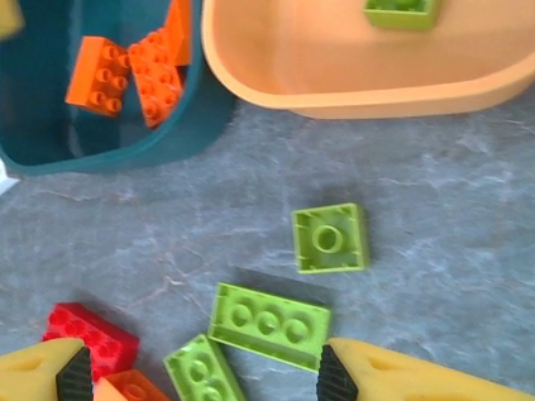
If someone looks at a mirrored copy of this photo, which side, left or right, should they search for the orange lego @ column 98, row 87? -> right
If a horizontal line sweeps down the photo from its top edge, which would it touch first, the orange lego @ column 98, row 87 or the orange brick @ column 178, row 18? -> the orange brick
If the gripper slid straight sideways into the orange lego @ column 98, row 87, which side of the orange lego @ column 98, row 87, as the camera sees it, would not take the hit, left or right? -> left
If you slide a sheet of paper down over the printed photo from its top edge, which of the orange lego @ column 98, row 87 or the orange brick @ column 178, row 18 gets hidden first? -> the orange brick
